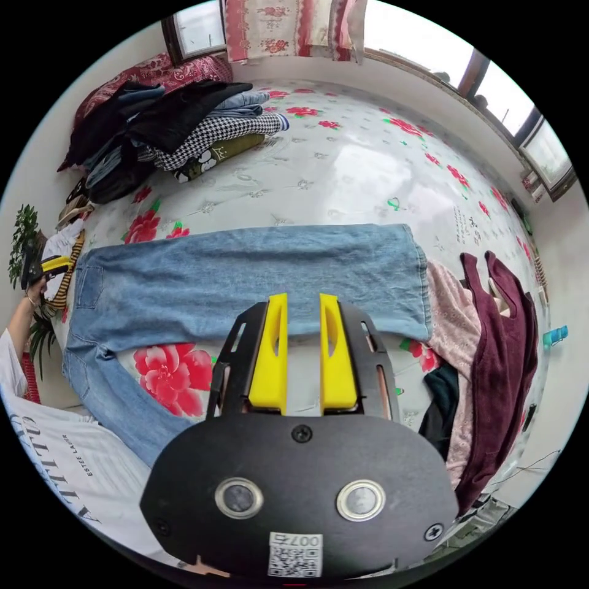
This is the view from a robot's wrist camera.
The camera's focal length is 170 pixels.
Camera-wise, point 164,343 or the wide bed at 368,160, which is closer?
Point 164,343

